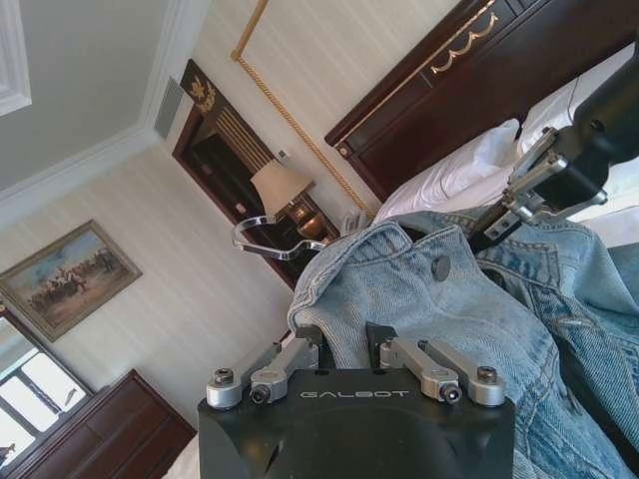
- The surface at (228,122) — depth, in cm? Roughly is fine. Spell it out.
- three hundred centimetres
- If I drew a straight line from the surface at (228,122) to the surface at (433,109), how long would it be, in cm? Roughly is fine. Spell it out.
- one hundred sixty-six centimetres
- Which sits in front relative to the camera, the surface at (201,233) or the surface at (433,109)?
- the surface at (433,109)
